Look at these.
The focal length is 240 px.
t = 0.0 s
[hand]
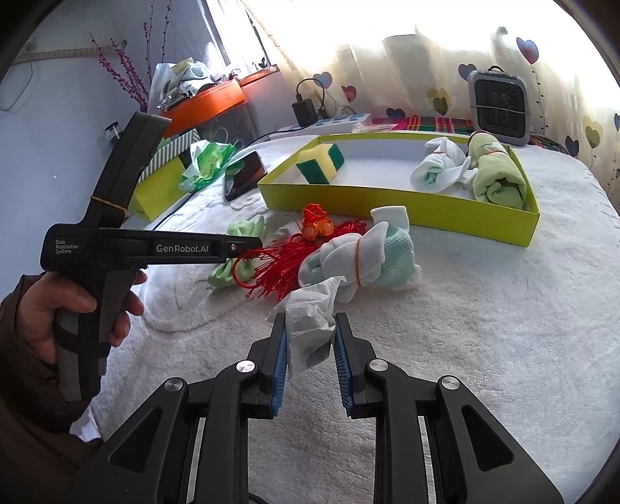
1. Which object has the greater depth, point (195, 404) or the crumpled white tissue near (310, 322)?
The crumpled white tissue near (310, 322)
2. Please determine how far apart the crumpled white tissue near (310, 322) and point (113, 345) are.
About 0.148 m
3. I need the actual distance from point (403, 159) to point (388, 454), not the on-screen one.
About 0.307 m
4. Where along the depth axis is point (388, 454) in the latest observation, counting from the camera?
About 0.041 m
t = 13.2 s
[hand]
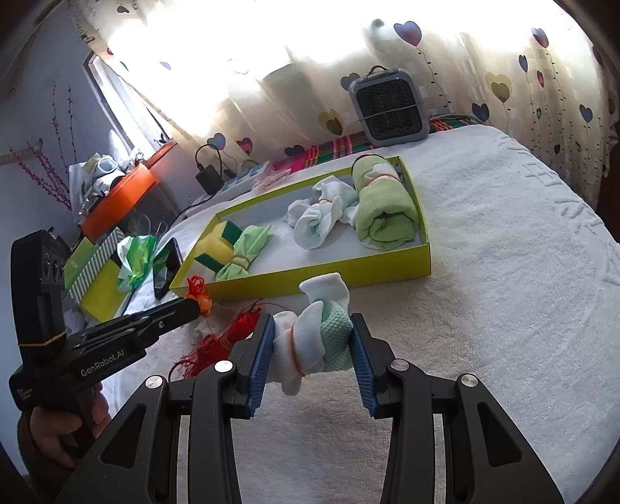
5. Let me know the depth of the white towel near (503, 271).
About 0.132 m
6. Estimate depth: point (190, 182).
About 0.631 m
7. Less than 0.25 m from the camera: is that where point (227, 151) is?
No
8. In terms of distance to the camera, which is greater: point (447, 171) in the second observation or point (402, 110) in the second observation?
Point (402, 110) in the second observation
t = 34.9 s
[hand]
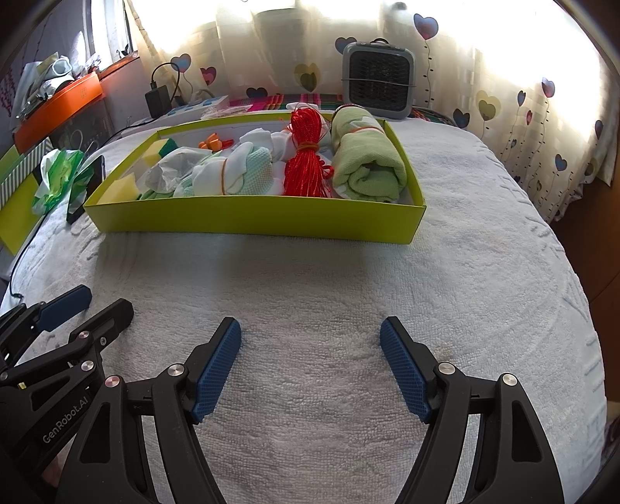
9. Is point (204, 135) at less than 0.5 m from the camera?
Yes
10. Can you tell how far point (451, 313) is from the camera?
About 0.119 m
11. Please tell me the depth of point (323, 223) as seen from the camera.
About 0.141 m
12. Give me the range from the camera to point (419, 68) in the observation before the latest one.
About 0.346 m
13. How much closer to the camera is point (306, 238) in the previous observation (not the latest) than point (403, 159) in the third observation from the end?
0.043 m
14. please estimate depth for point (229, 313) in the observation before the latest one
About 0.227 m
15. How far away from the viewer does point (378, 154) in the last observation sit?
About 0.137 m
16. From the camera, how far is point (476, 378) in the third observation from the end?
About 0.094 m
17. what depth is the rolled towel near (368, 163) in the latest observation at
About 0.147 m
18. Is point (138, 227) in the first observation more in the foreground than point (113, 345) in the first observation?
No
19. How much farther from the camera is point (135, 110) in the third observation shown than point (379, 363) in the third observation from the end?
0.331 m
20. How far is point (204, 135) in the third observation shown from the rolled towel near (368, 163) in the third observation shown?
About 0.200 m
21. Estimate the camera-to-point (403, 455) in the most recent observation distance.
About 0.076 m
